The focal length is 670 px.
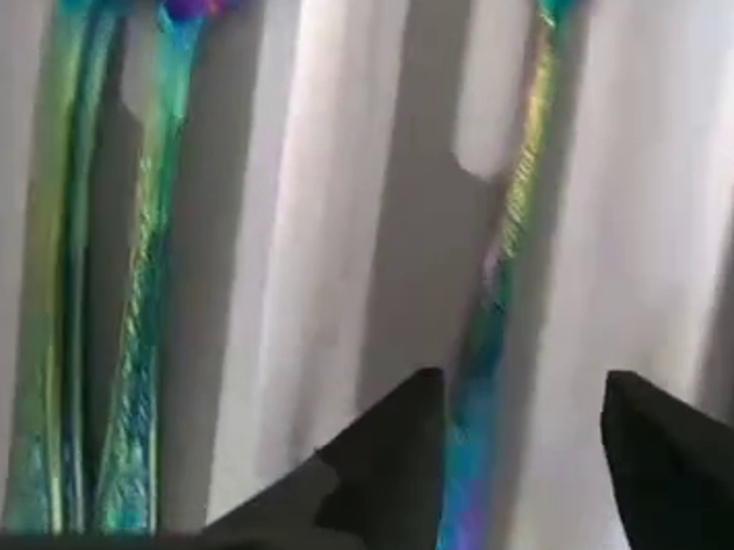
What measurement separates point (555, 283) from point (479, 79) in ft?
0.123

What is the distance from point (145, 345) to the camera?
11.4 cm

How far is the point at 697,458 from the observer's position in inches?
2.72

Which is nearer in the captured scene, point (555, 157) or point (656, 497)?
point (656, 497)

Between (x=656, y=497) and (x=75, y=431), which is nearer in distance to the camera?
(x=656, y=497)

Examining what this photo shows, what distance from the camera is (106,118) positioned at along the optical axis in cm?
11.0

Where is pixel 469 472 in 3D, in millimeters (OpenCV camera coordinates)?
(19, 36, 121)

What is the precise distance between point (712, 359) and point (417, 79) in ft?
0.252

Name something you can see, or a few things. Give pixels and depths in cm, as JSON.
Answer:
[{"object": "iridescent spoon", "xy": [512, 207], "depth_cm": 11.5}]

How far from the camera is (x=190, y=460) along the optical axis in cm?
11.6

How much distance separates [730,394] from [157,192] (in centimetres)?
11.1

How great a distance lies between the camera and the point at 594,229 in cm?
11.4

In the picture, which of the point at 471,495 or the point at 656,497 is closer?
the point at 656,497

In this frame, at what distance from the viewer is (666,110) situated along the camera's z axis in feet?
0.365

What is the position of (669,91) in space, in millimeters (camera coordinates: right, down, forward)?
(52, -32, 111)

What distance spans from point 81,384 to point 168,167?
3.7cm

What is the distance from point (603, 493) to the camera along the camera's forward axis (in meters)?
0.121

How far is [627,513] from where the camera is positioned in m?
0.089
